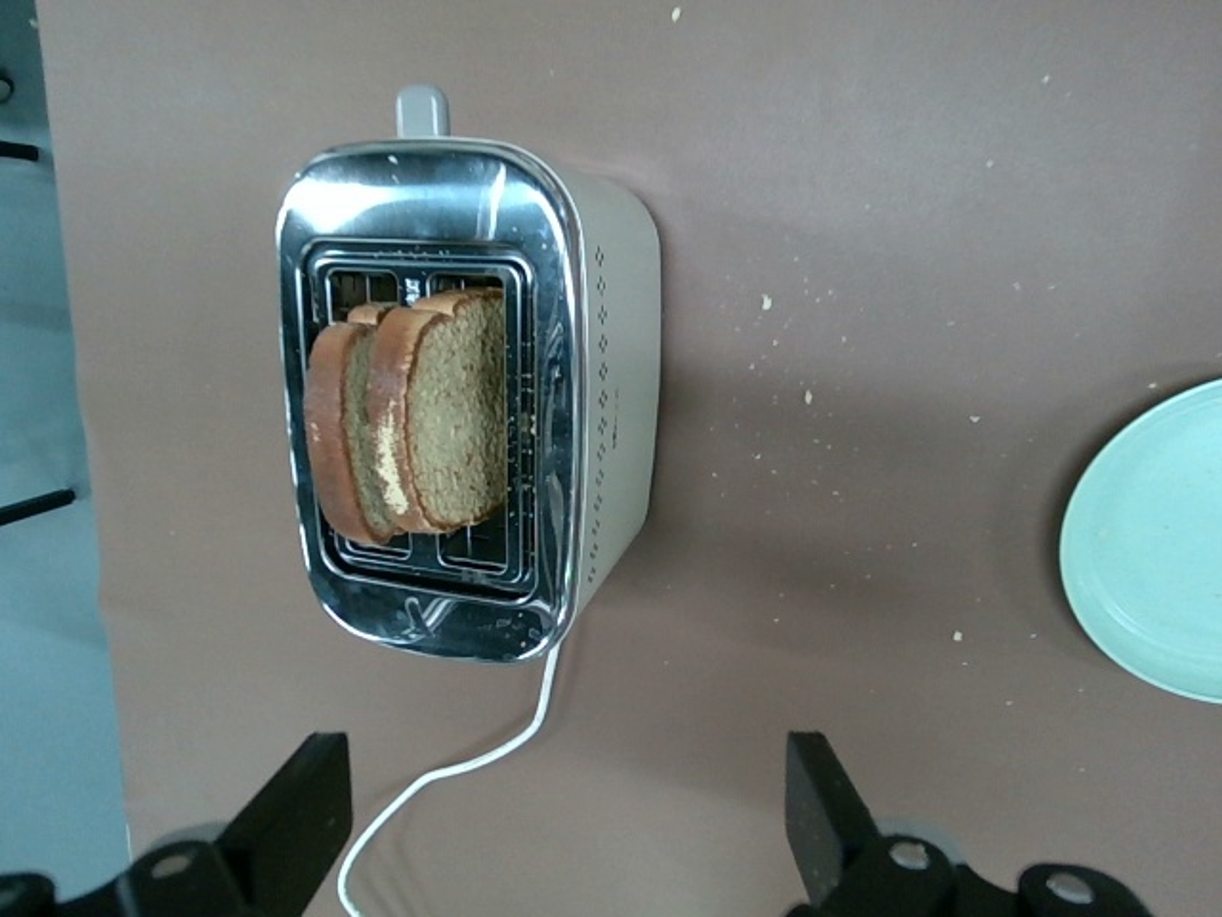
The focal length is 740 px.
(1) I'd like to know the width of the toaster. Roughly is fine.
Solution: Around 208 millimetres
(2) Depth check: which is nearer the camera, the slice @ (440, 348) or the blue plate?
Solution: The slice
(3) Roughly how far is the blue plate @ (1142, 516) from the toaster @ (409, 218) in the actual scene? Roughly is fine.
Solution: Around 439 millimetres
